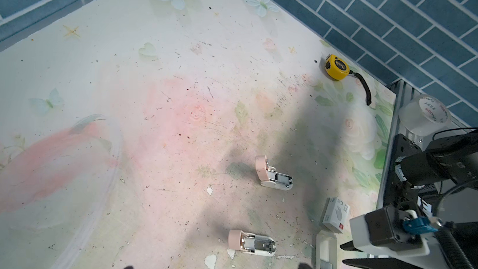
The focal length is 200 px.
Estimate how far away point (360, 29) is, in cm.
54.7
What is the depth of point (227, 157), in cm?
36.0
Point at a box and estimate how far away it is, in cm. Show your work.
Pixel: (335, 219)
Opposite edges: (332, 231), (339, 199)
Span in pixels = sqrt((339 - 332)^2 + (231 - 199)^2) = 33 px
True span: about 5.6 cm
Distance from the camera = focal length * true span / span in pixels = 200 * 5.6 / 33 = 33.9 cm
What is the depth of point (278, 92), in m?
0.45
